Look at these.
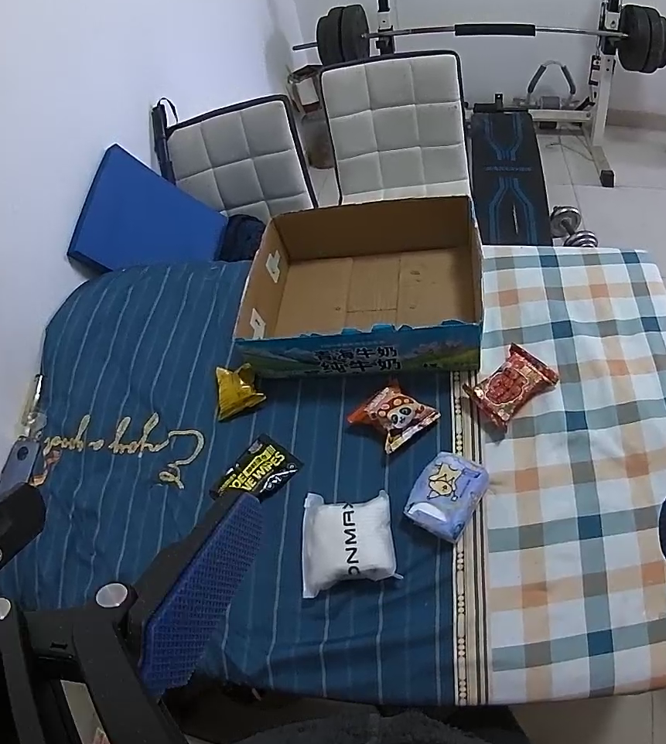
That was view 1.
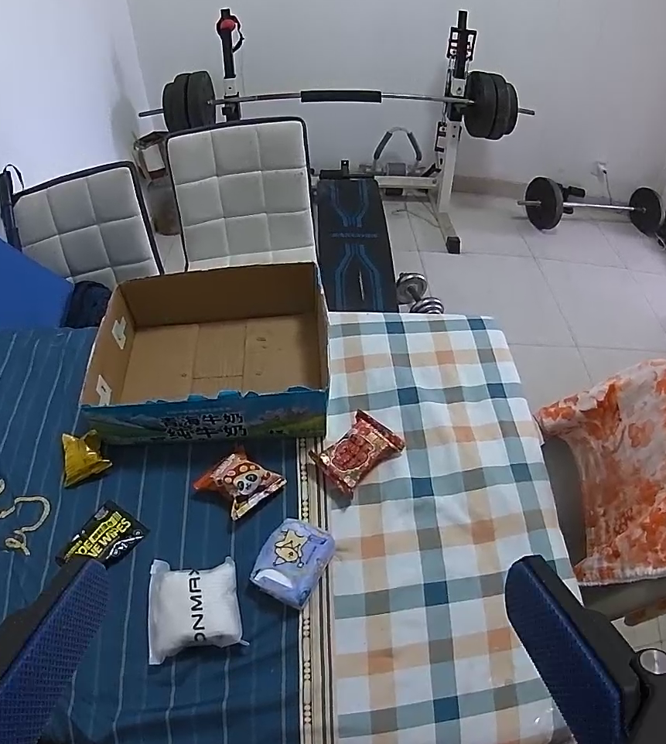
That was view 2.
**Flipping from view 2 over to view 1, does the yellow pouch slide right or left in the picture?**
right

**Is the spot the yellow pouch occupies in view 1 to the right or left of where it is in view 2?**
right

